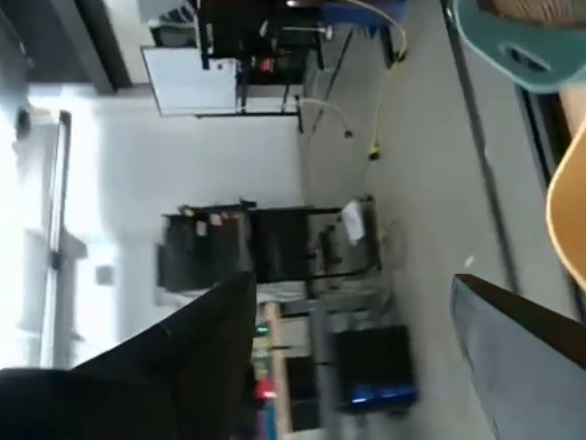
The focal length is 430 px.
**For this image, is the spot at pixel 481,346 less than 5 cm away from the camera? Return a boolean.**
False

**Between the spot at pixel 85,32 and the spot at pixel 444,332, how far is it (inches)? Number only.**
153.7

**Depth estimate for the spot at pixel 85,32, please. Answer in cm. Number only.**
391.5

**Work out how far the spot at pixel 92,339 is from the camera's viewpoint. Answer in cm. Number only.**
377.6

